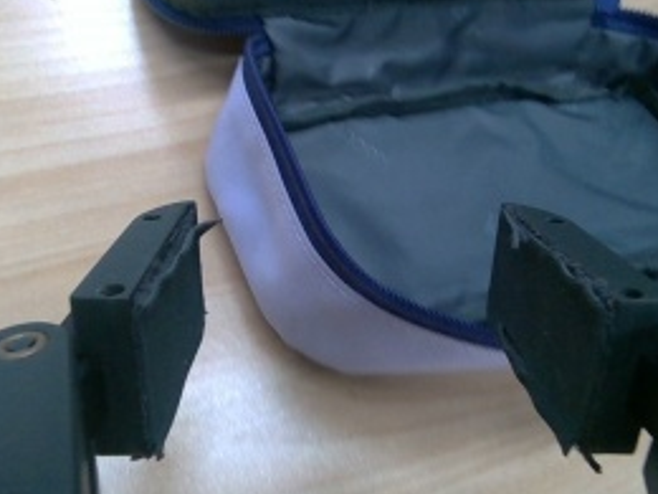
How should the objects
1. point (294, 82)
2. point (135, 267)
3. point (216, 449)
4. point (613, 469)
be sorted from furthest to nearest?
point (294, 82), point (613, 469), point (216, 449), point (135, 267)

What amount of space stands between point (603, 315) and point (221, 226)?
12.4 cm

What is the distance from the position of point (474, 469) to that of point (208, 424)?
75mm

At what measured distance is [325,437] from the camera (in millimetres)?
149

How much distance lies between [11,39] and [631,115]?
0.261 metres

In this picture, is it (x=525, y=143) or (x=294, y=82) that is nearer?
(x=294, y=82)

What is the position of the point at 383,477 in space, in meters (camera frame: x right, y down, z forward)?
(0.014, 0.062, 0.147)

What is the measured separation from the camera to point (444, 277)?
0.573 ft

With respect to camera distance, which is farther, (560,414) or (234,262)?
(234,262)

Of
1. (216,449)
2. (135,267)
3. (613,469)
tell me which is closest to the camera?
(135,267)

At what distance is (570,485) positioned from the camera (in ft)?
0.522

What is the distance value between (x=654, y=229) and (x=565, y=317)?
0.150 meters

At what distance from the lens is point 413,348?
14.0 centimetres

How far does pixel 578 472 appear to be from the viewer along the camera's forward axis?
0.162 metres

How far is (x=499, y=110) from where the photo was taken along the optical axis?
0.770 ft

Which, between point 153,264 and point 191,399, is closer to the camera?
point 153,264

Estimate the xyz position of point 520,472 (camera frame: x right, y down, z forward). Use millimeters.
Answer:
(54, 64, 157)

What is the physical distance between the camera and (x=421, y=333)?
13.5 cm

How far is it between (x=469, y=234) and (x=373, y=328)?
72 mm

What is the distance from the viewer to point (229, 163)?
166mm

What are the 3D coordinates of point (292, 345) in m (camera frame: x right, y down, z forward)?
(-0.010, 0.027, 0.149)

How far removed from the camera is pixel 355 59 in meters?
0.211
